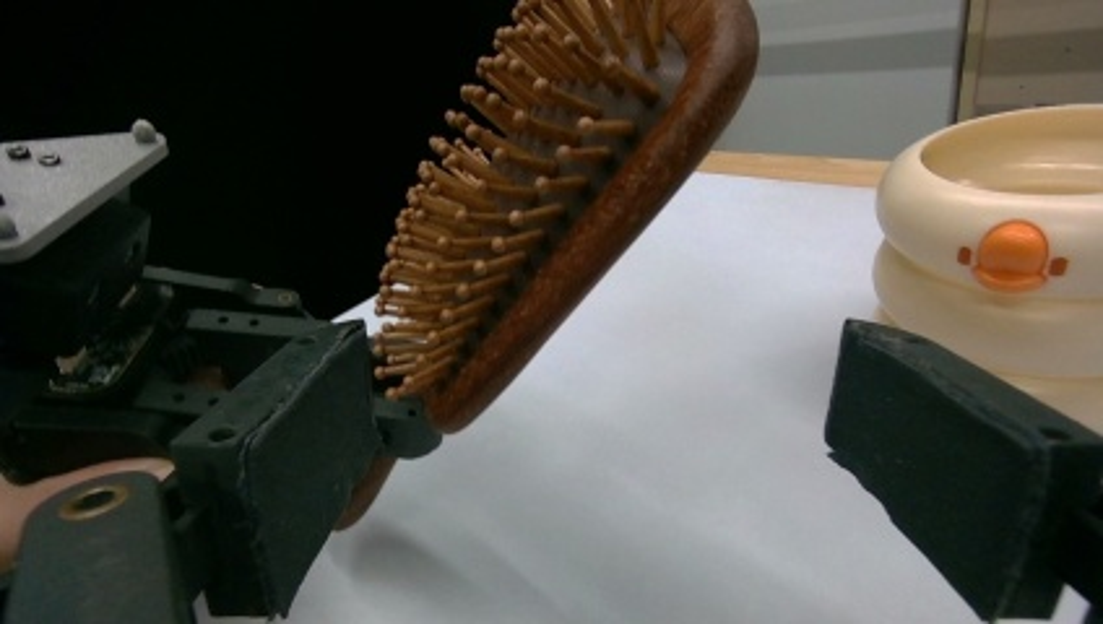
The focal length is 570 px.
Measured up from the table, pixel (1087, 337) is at 2.1 in.
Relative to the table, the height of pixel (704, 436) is 0.0 in.
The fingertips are 5.1 in off the table.
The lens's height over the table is 7.8 in.
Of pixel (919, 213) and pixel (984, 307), pixel (984, 307) is lower.
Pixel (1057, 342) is 2.0 in above the table.
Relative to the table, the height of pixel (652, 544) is 0.0 in.
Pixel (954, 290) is 2.6 in above the table.
